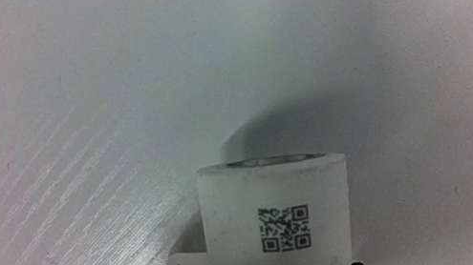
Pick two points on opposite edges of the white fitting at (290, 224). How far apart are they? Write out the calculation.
Real size ≈ 3.3 cm
Endpoints: (204, 232), (349, 220)
Size in pixels = √((349 - 204)² + (232 - 220)²) = 145 px
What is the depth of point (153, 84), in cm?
10.3
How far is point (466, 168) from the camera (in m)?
0.105
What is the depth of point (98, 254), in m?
0.096
